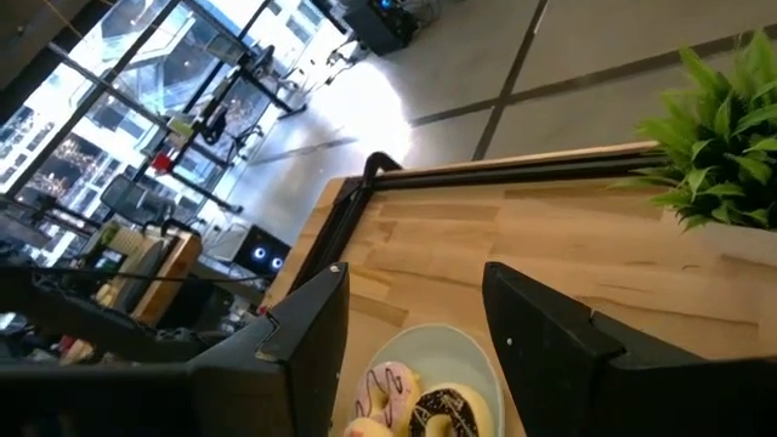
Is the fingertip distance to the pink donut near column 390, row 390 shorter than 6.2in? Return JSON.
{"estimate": false}
